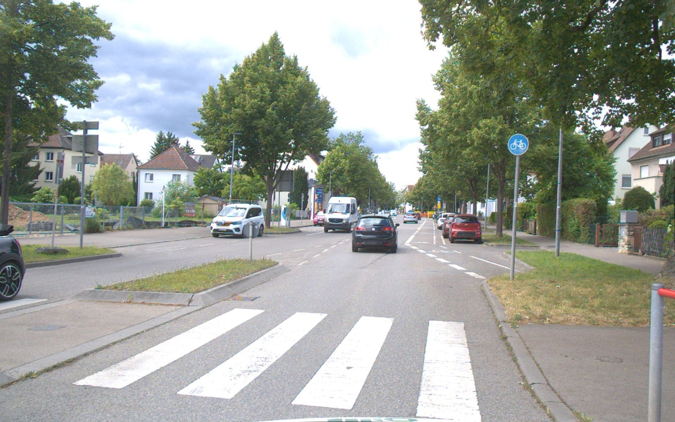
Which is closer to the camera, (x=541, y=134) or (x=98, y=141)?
(x=98, y=141)

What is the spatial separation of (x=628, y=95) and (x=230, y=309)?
41.1 ft

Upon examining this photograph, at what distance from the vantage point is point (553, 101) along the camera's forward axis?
15.6 metres

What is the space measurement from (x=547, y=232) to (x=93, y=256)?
27.5 meters

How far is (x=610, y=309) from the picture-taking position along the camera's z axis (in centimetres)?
837

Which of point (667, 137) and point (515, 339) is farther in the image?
point (667, 137)

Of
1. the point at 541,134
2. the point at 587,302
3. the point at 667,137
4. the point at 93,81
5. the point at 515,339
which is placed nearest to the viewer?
the point at 515,339

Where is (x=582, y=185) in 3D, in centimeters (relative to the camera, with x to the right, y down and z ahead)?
(1413, -124, 3351)

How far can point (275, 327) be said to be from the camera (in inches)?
295

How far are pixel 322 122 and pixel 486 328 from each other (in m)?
32.8

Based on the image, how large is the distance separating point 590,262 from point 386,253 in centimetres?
742

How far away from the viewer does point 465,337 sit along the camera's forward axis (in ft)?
23.5

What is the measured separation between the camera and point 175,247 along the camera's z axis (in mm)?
23699

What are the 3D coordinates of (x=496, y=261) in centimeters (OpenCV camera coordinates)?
(498, 166, 1847)

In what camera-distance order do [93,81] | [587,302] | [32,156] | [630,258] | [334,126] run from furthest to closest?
1. [32,156]
2. [334,126]
3. [630,258]
4. [93,81]
5. [587,302]

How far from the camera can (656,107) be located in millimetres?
15072

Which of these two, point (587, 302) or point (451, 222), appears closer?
point (587, 302)

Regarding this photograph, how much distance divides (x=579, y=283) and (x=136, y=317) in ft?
26.1

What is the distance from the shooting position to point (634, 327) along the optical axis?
7436 millimetres

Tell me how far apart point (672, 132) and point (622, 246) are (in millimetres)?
33283

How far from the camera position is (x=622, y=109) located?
51.1 feet

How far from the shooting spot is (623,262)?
16816 mm

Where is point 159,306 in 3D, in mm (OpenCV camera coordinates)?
(-2896, 1477, 8929)
